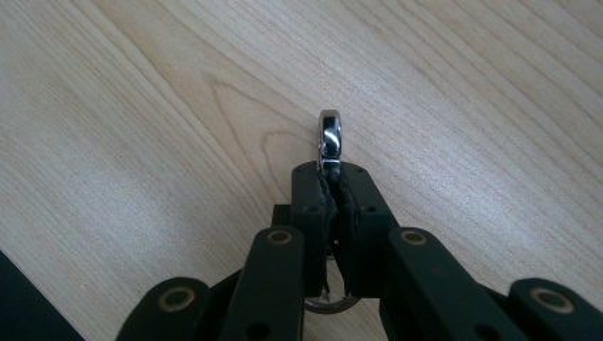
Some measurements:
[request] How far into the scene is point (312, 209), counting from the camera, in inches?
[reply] 3.1 in or so.
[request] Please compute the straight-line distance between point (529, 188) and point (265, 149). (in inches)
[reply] The distance is about 3.8 in.
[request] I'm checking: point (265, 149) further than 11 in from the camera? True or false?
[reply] false
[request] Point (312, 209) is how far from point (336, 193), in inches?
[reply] Best guess: 0.6 in.
